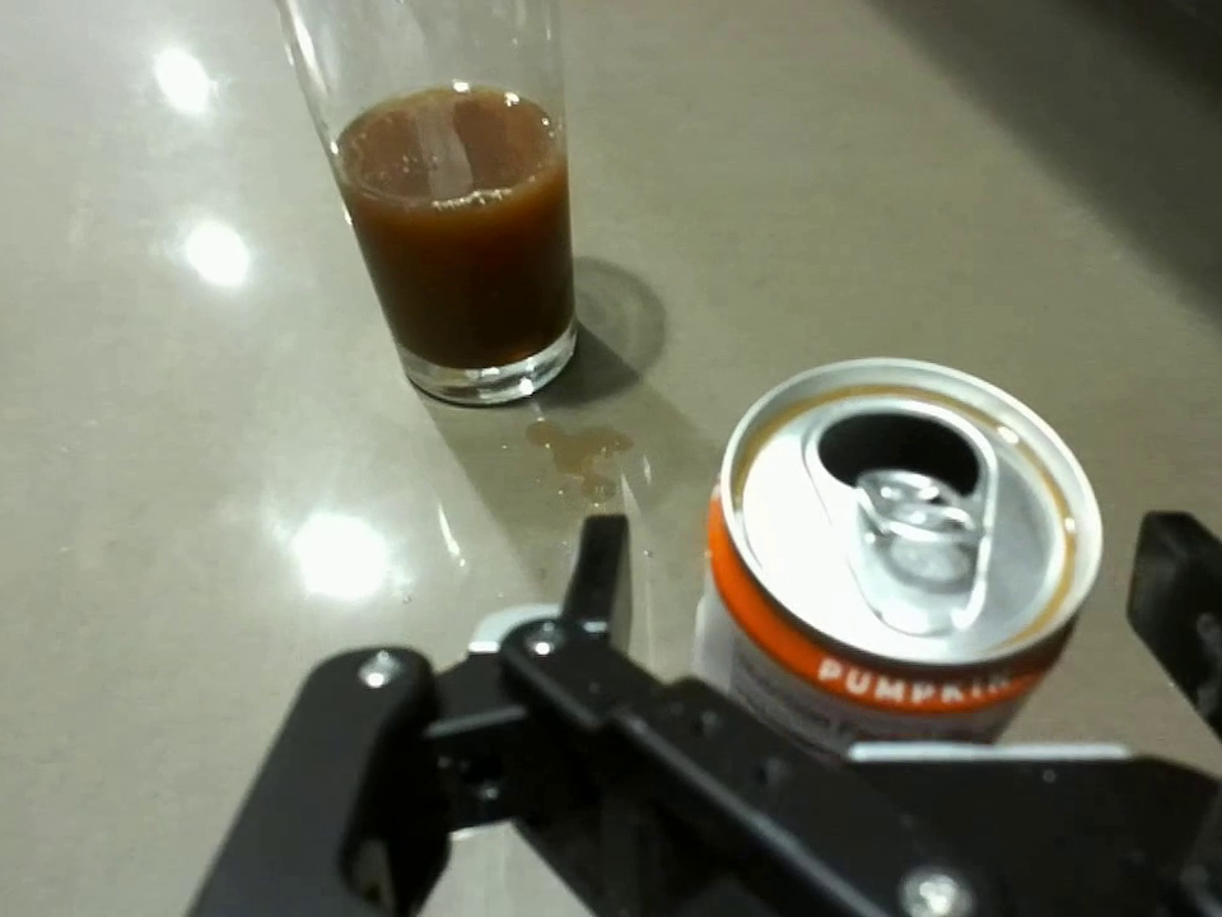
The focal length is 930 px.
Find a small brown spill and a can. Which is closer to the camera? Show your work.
Small brown spill: at (581, 447), depth ≈ 30.9 cm
Can: at (908, 526), depth ≈ 13.4 cm
Depths: 13.4 < 30.9
Closer: can
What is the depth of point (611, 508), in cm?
29.3
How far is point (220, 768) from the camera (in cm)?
23.7
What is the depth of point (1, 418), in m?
0.30
